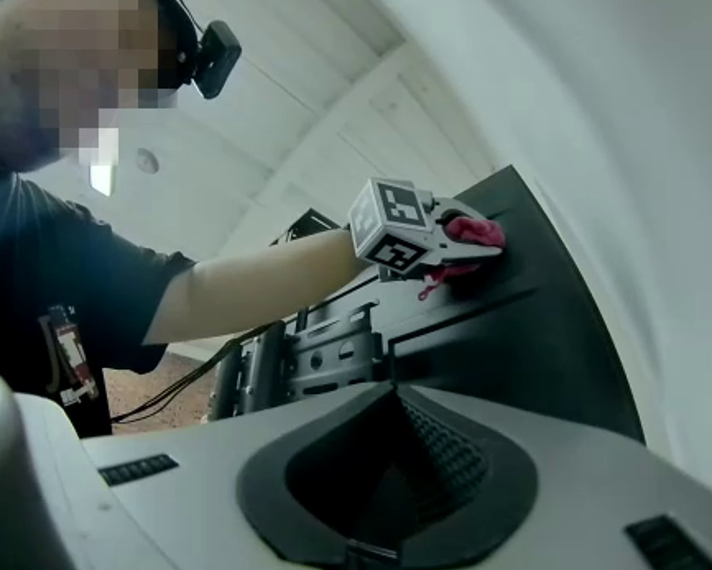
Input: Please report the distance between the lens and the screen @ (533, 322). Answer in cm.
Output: 23.1 cm
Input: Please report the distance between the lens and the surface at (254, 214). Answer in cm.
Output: 194.5 cm
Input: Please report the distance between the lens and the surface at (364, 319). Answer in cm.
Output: 33.0 cm
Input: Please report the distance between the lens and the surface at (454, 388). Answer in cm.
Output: 27.5 cm
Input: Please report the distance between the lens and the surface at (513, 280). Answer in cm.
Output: 26.6 cm
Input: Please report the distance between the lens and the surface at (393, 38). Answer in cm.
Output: 96.1 cm
